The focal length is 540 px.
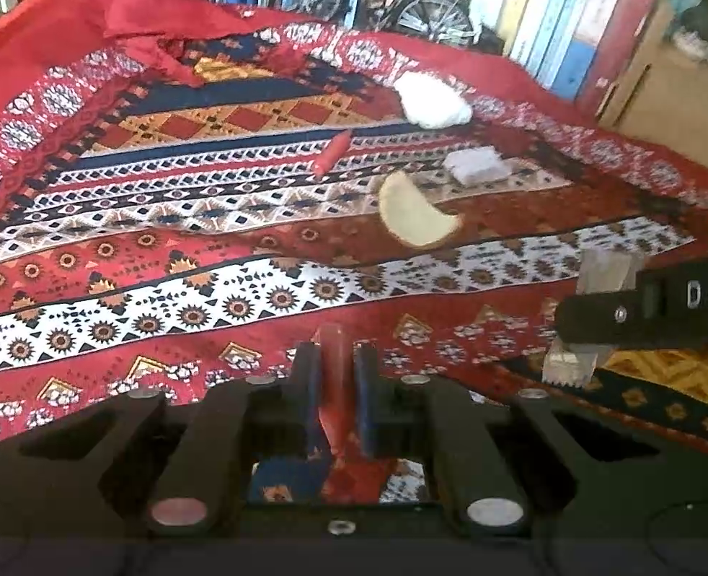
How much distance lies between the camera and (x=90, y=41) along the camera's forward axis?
0.339m

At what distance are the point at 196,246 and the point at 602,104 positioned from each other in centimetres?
33.8

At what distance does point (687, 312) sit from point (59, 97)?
369 millimetres

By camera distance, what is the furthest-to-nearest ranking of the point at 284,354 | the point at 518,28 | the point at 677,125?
the point at 518,28 > the point at 677,125 > the point at 284,354

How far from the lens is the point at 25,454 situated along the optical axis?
0.069 meters

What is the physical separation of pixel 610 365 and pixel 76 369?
0.946 ft

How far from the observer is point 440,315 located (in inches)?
11.25

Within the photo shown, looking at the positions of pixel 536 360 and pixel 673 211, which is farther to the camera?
pixel 673 211

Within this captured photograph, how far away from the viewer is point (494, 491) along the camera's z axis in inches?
2.62

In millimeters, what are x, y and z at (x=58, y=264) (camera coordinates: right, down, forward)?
(-162, -9, 265)

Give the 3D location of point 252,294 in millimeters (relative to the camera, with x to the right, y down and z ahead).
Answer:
(-52, 4, 276)

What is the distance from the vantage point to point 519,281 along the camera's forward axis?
1.014 feet

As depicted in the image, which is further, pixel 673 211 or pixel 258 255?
pixel 673 211

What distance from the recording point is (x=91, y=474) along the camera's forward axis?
0.216 ft

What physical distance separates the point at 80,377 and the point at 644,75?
434 millimetres

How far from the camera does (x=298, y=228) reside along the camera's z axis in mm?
304

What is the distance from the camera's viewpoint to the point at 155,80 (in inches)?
13.83

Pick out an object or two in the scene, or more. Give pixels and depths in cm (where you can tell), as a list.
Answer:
- thin red scrap (334, 385)
- red strip (331, 151): 33.1 cm
- patterned red cloth (70, 289): 26.1 cm
- crumpled white tissue (430, 99): 35.9 cm
- pale curved peel (416, 218): 31.4 cm
- folded checked tissue (476, 165): 34.0 cm
